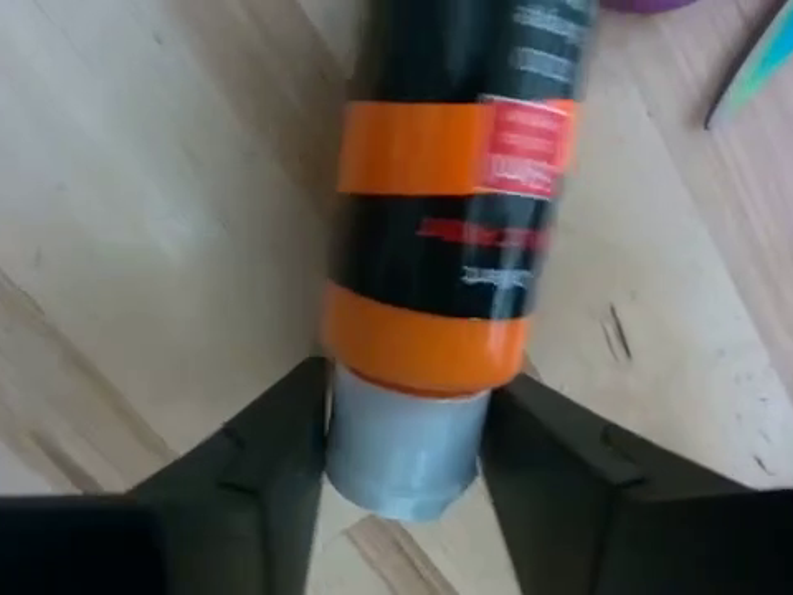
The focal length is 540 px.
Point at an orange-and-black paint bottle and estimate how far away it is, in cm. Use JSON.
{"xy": [458, 133], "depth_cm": 7.0}
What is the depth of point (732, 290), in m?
0.12
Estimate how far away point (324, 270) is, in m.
0.11
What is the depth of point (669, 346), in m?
0.12
